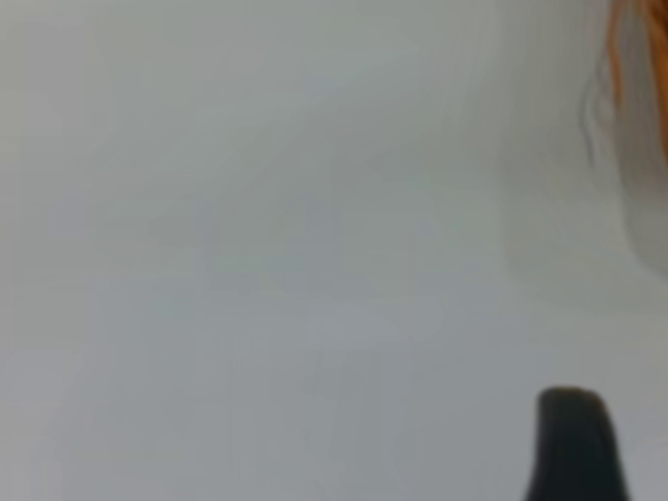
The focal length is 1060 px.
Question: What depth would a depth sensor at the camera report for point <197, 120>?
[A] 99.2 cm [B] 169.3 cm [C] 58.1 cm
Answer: C

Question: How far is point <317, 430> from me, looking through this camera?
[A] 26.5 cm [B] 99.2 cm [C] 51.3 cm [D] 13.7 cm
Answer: C

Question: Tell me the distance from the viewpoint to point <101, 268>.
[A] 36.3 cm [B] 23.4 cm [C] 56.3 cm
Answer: C

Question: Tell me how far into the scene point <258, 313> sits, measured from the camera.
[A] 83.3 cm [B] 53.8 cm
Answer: B

